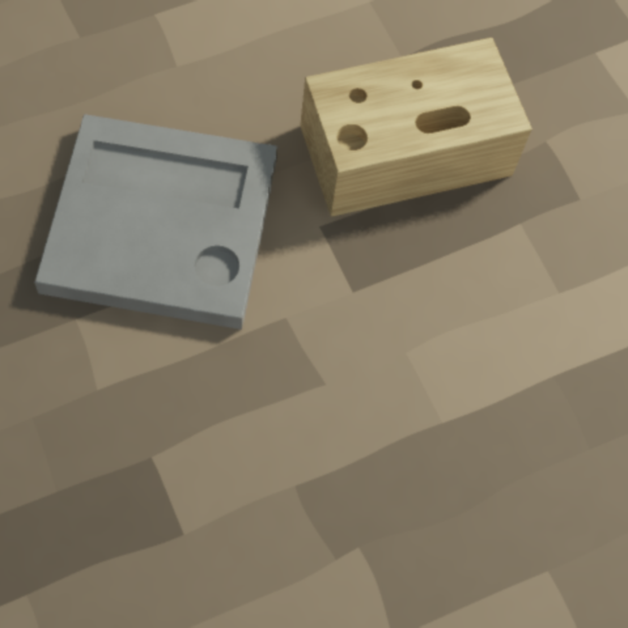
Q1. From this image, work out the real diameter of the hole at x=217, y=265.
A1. 1 in.

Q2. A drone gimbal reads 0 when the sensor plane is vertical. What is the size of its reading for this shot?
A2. 65°.

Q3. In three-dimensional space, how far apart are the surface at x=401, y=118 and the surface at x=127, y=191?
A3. 7 in.

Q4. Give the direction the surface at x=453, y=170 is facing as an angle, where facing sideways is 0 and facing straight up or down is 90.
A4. 0°.

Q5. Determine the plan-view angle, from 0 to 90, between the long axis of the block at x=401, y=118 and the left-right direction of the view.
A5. 16°.

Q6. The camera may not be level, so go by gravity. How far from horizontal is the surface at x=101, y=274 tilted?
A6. 0°.

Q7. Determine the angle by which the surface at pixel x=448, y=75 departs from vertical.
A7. 90°.

